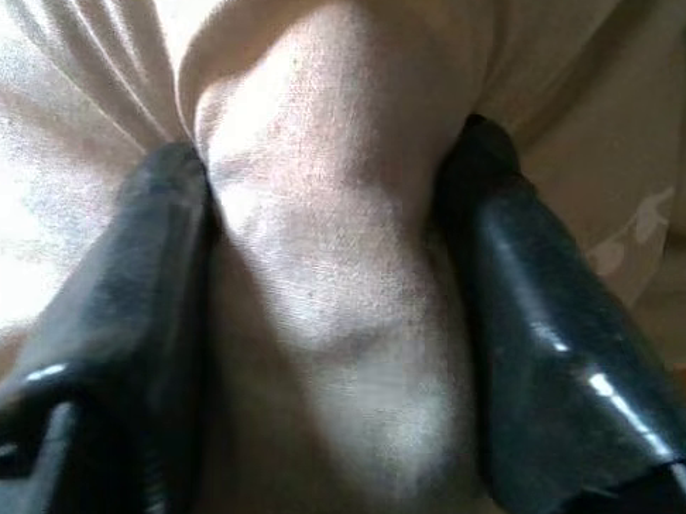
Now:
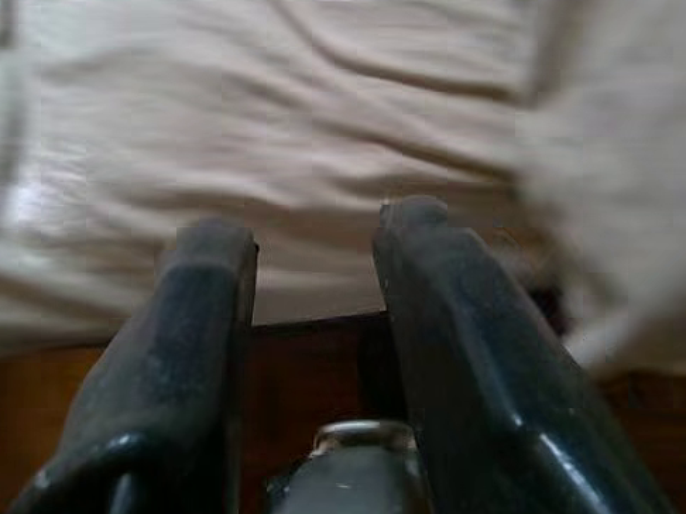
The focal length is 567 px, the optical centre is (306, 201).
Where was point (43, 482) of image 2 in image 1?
on the gripper
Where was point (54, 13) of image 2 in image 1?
out of view
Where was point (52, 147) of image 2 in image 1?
out of view
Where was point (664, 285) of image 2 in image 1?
out of view
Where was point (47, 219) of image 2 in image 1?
out of view
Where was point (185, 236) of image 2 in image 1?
on the gripper
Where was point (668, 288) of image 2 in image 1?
out of view
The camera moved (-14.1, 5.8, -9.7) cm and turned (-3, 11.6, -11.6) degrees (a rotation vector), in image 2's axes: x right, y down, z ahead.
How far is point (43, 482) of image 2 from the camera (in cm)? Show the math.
In image 1: it moves with the camera, so can't triangulate
Depth by eye: about 5.8 cm
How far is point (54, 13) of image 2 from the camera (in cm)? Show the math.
In image 1: out of view, so can't triangulate
Depth by eye: about 31.7 cm
